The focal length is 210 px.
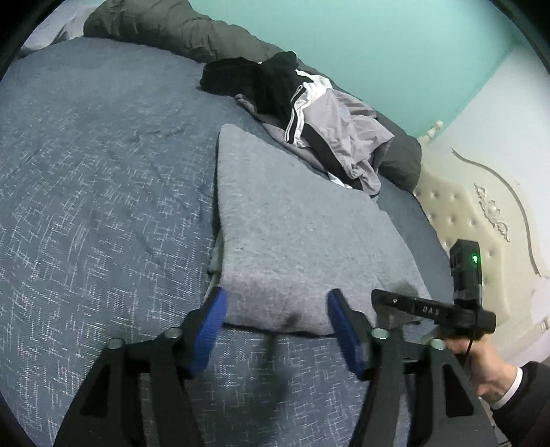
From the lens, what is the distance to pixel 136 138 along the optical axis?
193 millimetres

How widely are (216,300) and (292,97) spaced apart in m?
0.442

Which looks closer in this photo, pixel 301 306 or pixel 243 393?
pixel 243 393

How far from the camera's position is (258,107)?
0.413 meters

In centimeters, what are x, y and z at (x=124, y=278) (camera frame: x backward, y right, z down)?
(-11.9, -10.5, 2.9)

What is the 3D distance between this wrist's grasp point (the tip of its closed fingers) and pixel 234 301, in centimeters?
3.2

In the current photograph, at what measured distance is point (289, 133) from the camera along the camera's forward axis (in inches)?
16.37

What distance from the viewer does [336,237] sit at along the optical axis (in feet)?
0.923

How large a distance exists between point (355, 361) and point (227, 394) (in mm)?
110

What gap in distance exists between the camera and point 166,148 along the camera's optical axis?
216mm

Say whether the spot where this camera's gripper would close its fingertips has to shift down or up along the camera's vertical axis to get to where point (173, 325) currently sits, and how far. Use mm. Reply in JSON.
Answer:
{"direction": "down", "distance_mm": 27}

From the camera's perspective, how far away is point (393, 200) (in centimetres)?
76.9

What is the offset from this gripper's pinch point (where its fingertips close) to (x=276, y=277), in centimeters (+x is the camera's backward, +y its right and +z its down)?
(-2.7, 0.1, -0.4)

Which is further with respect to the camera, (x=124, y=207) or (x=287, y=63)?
(x=287, y=63)

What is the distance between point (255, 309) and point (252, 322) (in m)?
0.012

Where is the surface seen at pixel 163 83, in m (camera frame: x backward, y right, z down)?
(-0.310, -0.233, -0.317)

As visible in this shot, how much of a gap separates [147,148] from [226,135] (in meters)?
0.116

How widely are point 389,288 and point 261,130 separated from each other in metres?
0.377

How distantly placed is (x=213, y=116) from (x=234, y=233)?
10.95 inches

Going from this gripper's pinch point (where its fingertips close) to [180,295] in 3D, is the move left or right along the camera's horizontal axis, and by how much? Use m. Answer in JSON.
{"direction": "left", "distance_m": 0.069}

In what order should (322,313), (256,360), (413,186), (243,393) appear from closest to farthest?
(243,393) < (256,360) < (322,313) < (413,186)

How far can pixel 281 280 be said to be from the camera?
159 millimetres

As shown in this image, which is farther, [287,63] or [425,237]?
[425,237]

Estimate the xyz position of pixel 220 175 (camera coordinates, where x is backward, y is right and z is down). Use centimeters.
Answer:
(-21.4, -5.8, -6.5)

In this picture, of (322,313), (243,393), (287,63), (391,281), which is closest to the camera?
(243,393)

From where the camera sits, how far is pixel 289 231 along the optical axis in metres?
0.220

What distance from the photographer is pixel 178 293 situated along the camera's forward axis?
0.141 meters
